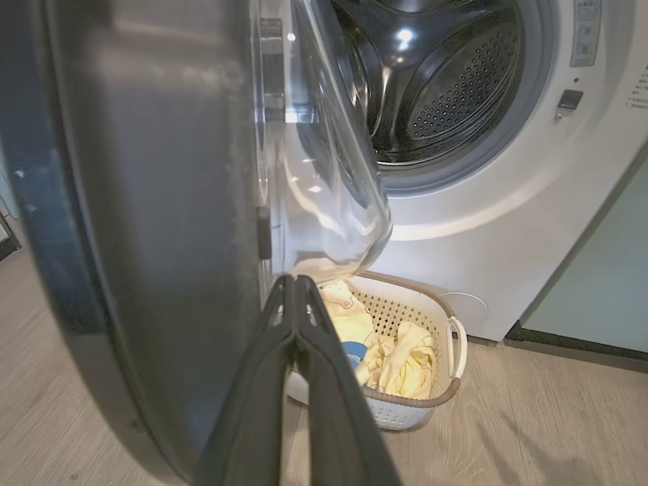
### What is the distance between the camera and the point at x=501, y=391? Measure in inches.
24.8

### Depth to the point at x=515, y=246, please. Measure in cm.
52.7

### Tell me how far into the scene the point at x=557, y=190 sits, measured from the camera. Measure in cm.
45.5

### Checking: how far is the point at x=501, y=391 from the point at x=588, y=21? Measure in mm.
581

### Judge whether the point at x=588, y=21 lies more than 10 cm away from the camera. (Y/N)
Y.

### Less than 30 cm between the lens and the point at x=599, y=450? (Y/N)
N.

